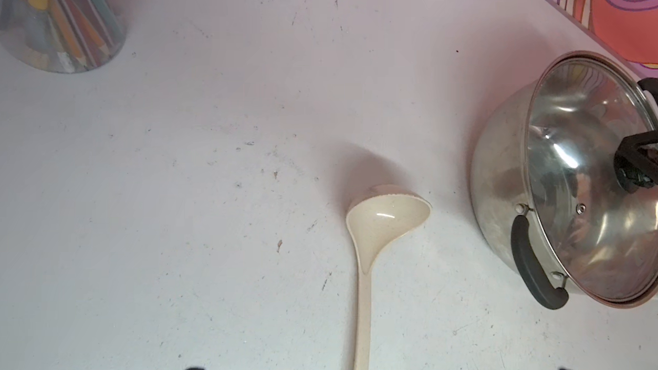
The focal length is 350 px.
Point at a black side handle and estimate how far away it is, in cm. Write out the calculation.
Location: (551, 296)
Opposite edges: (512, 225), (557, 308)
Size in the image = sqrt((557 - 512)^2 + (308 - 225)^2) = 94 px
Physical size: about 7.7 cm
Depth = focal length * physical size / size in the image = 350 * 7.7 / 94 = 28.7 cm
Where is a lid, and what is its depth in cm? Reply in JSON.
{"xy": [610, 231], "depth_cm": 46.4}
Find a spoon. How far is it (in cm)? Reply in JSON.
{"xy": [389, 211], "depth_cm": 35.6}
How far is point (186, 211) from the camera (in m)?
0.30
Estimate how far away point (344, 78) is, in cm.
38.6
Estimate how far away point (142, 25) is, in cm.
30.7
